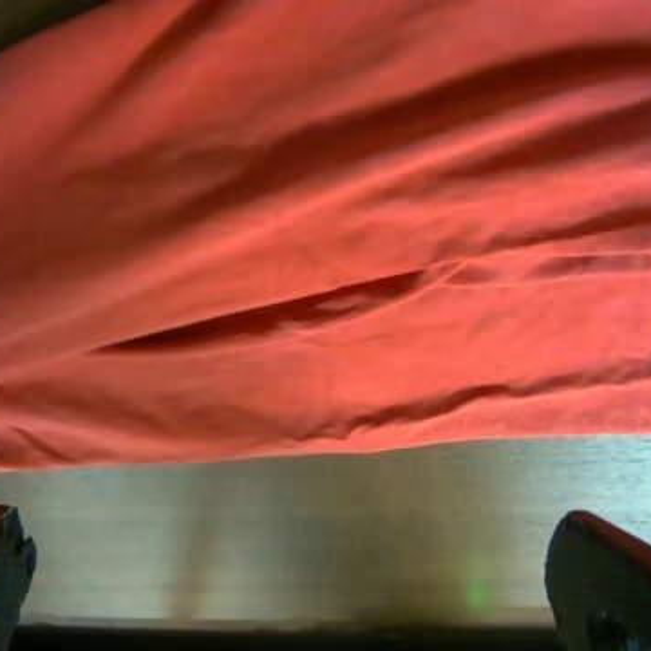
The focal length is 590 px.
Operator: how far r the fingers from the T-shirt seen at x=275, y=226
[a] 2.1 cm
[b] 4.0 cm
[c] 7.6 cm
[d] 14.4 cm
Robot: d
